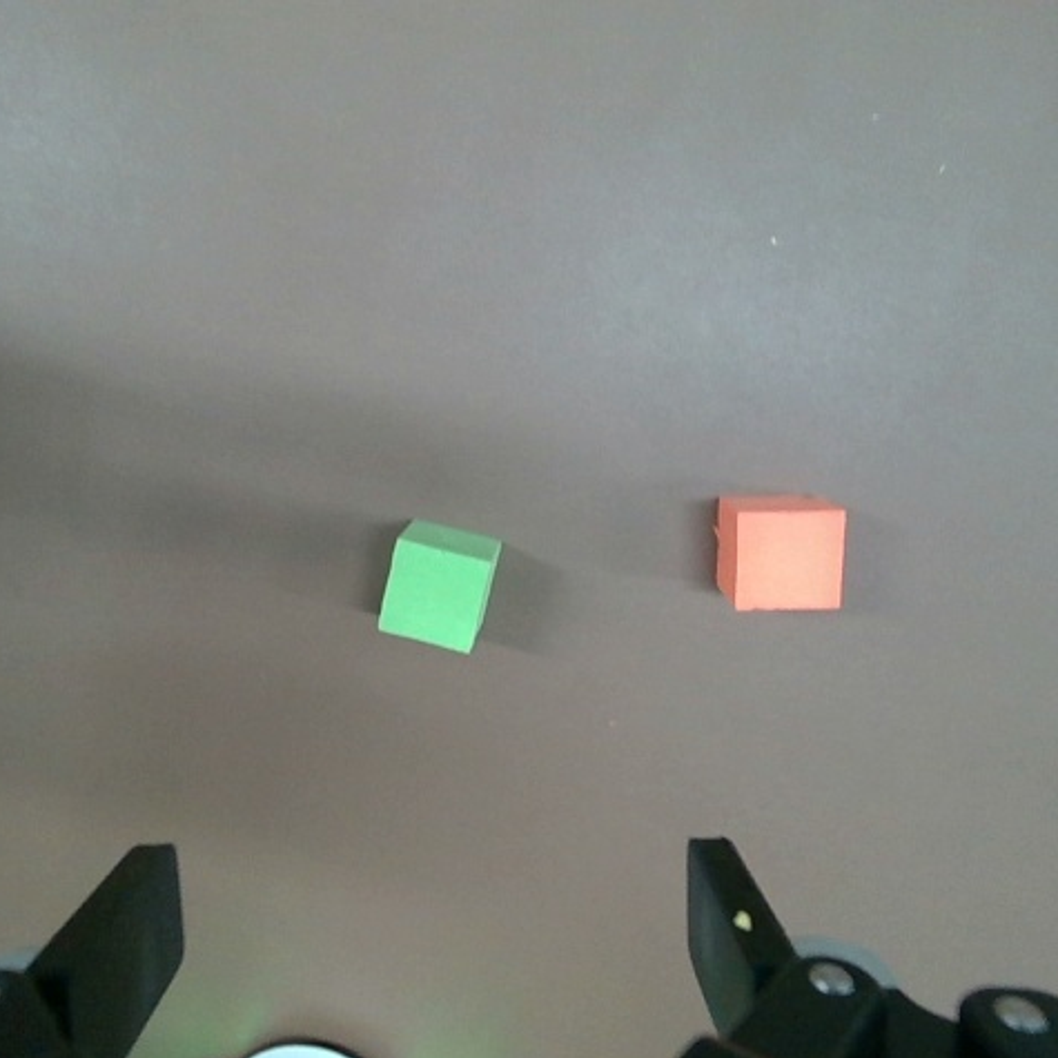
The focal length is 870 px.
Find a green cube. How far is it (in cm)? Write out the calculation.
Pixel: (439, 573)
Edges: (424, 643), (452, 528)
Span in pixels = sqrt((452 - 424)^2 + (643 - 528)^2) = 118 px
True span ≈ 7.6 cm
Distance = focal length * true span / span in pixels = 870 * 7.6 / 118 = 56.0 cm
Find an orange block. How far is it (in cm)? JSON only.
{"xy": [782, 544], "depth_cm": 49.4}
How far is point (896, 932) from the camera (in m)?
0.605
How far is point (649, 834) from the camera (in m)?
0.605
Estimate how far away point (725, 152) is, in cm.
50.8
